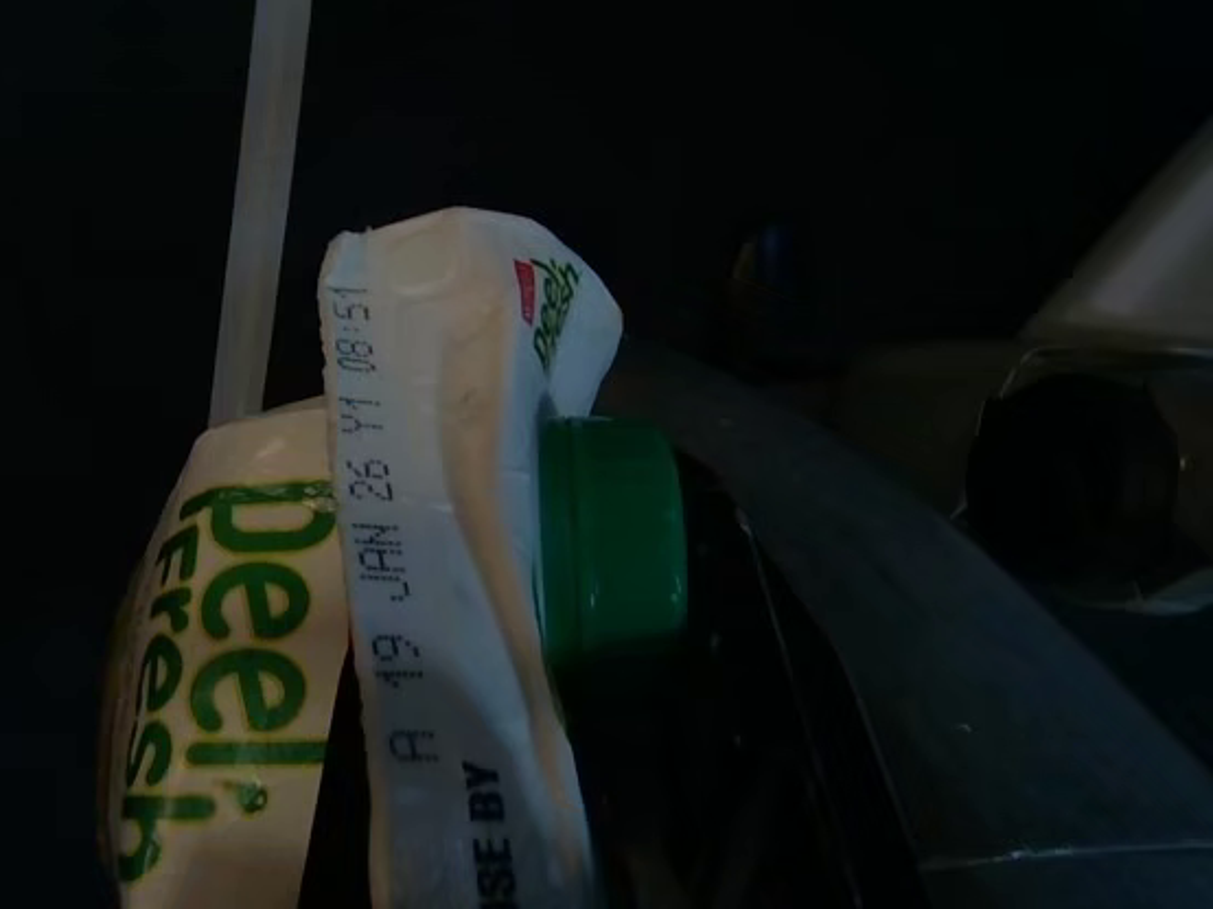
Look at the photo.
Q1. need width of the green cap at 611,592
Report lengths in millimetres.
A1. 12 mm.

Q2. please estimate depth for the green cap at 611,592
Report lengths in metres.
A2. 0.073 m.

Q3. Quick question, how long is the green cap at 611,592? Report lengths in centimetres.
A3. 2.1 cm.

